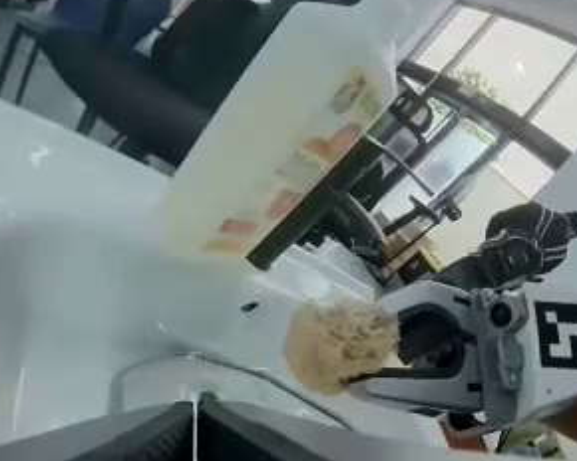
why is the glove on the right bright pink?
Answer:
the glove on the right is actually black with pale lines, not pink.
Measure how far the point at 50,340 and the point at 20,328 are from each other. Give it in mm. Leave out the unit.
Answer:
30
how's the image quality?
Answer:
a bit blurry, with bright windows
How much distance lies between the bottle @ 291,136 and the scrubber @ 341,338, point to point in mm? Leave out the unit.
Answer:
136
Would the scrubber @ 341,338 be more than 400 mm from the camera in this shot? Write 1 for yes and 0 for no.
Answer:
0
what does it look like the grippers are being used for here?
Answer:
probably cleaning a white basin
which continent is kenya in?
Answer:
kenya is in africa.
